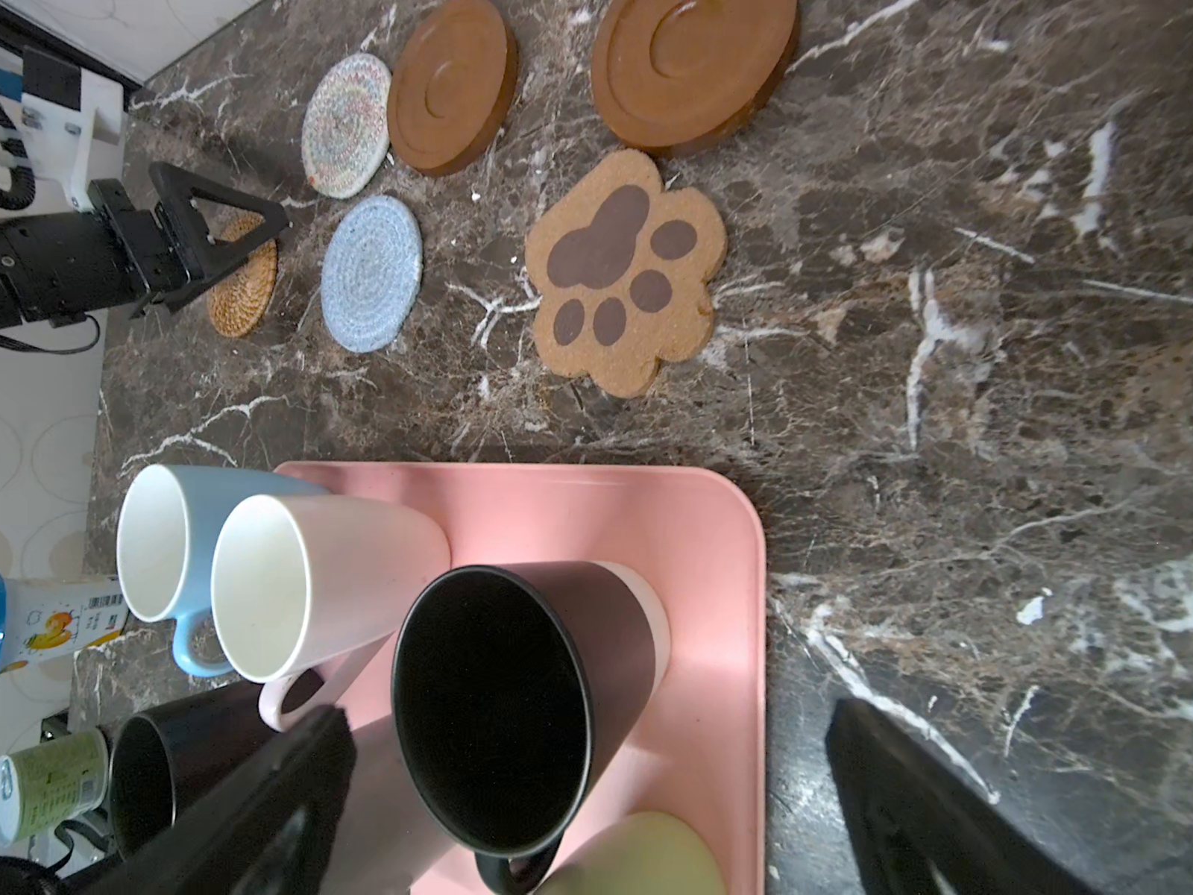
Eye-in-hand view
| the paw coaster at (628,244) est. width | 12 cm |
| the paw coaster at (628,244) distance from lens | 27 cm |
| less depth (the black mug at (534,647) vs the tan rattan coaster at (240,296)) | the black mug |
